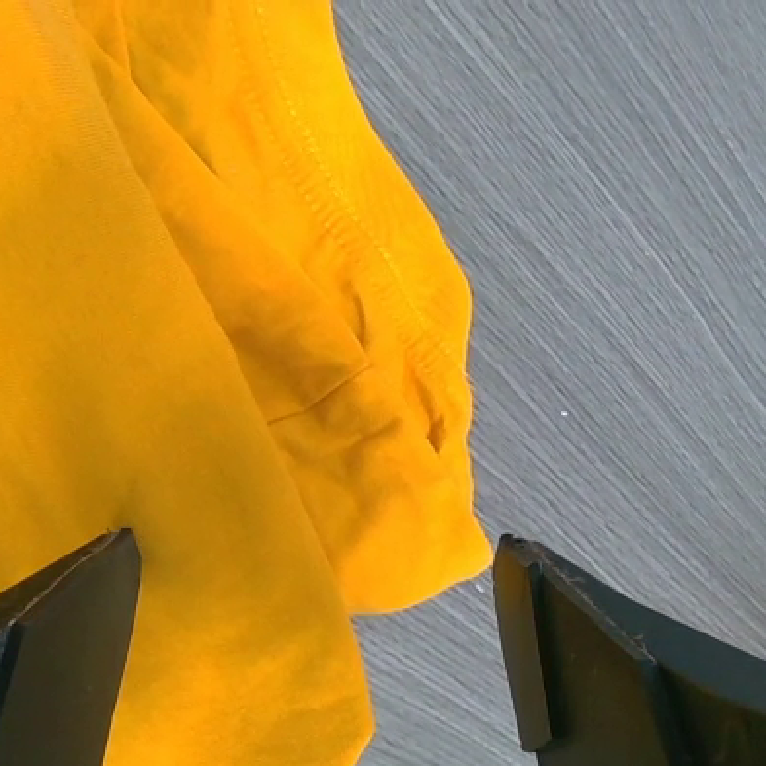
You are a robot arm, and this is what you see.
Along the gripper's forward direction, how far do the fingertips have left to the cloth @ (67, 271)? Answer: 1.2 in
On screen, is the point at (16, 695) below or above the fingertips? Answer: below
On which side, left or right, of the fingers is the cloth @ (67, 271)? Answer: left
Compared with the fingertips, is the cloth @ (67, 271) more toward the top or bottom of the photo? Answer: top
